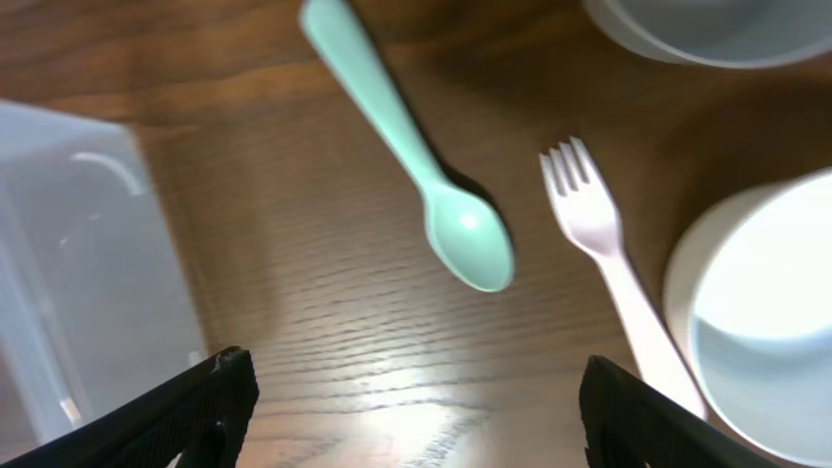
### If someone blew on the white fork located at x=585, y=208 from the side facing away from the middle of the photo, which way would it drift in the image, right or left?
Left

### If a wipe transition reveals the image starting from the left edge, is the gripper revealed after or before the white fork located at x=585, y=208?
Before

